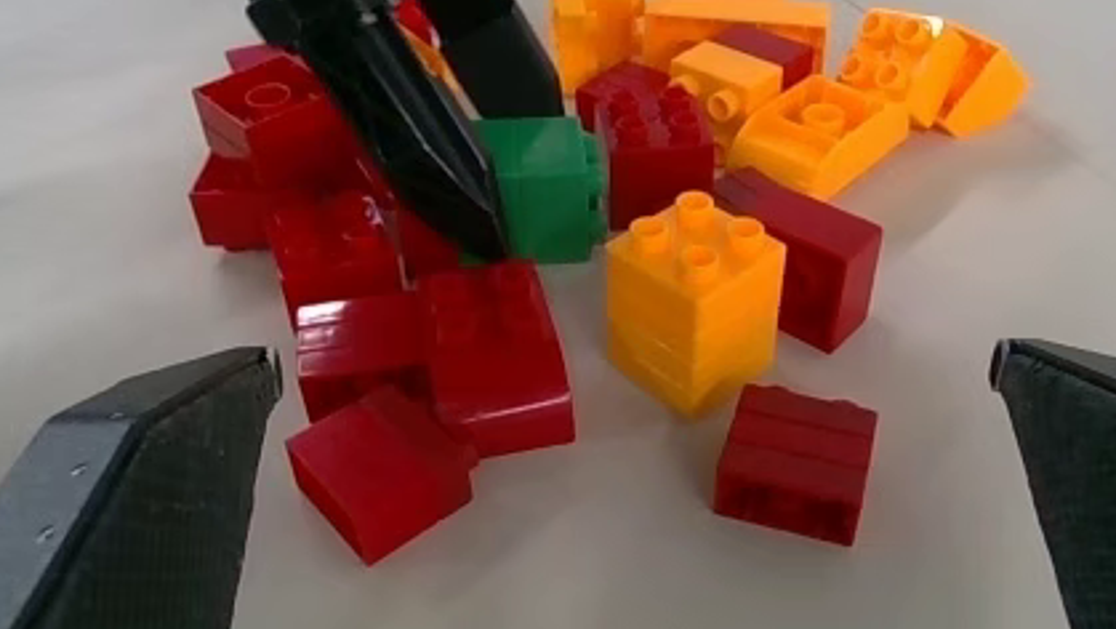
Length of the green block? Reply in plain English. The estimated length of the green block is 4.2 cm.
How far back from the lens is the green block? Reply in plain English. The depth at the green block is 28.1 cm.
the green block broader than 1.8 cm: Yep
